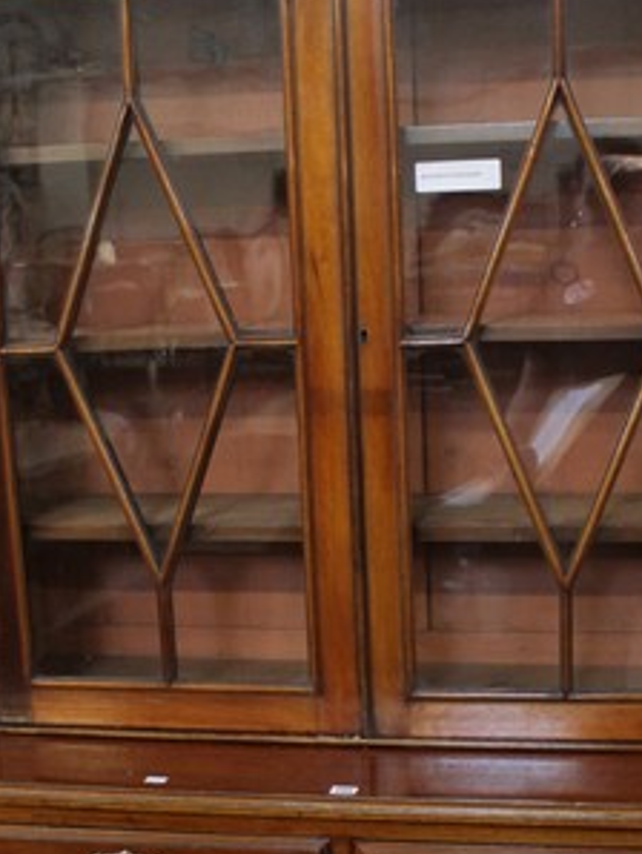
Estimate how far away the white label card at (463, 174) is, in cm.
159.4
